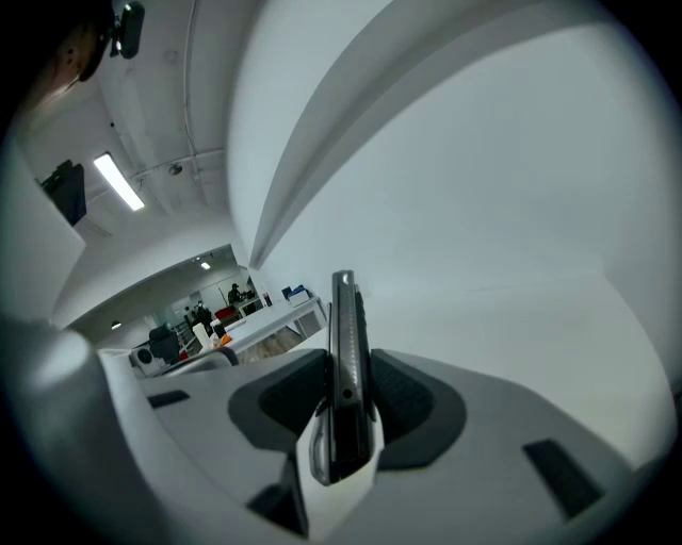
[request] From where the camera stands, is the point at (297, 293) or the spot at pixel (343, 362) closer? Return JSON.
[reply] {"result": "spot at pixel (343, 362)"}
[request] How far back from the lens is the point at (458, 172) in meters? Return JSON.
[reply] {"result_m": 0.312}
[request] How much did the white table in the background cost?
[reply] The photo can't show what the table cost.
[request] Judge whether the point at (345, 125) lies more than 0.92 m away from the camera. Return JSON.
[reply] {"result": false}
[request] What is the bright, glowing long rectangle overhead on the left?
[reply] It is a ceiling light.
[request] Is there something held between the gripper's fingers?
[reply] Yes, a slim dark metallic object.
